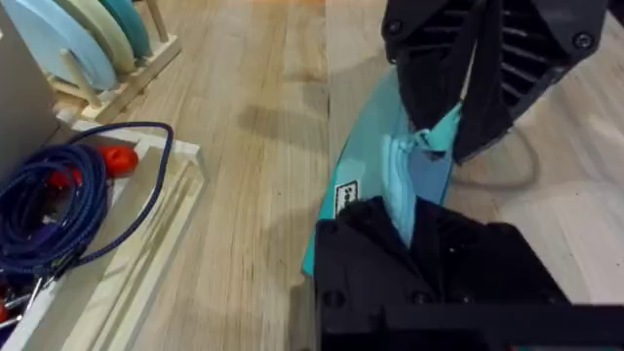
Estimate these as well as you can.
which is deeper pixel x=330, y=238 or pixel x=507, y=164 pixel x=507, y=164
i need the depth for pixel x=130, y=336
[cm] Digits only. 21.3
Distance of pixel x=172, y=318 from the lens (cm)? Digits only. 22.6
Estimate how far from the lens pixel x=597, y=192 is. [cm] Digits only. 30.0
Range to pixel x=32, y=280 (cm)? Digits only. 19.9
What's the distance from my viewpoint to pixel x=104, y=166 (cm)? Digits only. 21.9
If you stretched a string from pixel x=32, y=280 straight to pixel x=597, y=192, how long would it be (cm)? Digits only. 41.4
